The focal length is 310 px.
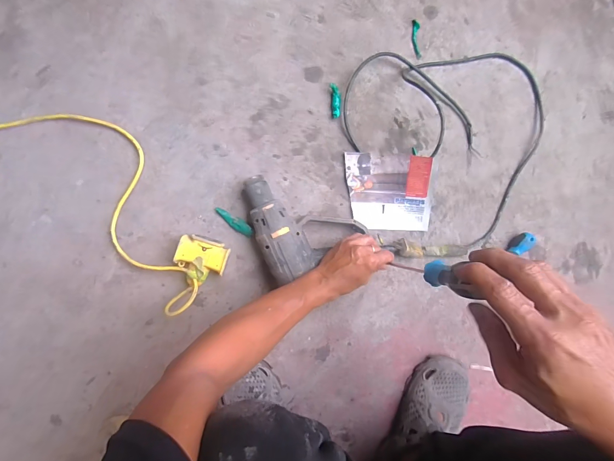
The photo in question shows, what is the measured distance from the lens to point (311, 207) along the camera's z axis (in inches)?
22.32

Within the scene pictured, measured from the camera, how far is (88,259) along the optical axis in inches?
20.13

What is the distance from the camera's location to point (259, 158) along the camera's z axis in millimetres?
550

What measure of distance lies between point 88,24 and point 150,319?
0.509 metres

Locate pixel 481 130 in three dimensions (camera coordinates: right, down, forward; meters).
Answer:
(0.342, -0.197, 0.600)

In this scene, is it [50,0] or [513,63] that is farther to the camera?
[513,63]

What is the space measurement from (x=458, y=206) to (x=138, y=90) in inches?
24.40

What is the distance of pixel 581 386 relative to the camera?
0.666ft

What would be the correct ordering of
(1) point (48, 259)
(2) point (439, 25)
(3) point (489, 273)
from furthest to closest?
(2) point (439, 25) → (1) point (48, 259) → (3) point (489, 273)

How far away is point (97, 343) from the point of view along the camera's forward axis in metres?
0.519

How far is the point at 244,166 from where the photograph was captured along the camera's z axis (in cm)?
54.6

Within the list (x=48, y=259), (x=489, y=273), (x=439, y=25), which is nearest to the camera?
(x=489, y=273)

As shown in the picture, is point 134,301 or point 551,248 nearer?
point 134,301

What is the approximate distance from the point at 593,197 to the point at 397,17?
0.547 m

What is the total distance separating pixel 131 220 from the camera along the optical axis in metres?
0.513

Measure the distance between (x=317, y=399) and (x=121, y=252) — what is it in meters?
0.437

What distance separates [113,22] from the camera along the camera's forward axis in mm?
513

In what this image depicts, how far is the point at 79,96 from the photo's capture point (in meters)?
0.507

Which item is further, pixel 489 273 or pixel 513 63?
pixel 513 63

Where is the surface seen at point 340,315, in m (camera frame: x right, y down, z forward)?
(0.063, 0.162, 0.579)

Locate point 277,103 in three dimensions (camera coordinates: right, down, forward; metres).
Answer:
(-0.054, -0.227, 0.547)

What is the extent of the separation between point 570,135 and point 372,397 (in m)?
0.656

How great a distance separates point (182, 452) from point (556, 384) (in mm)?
264
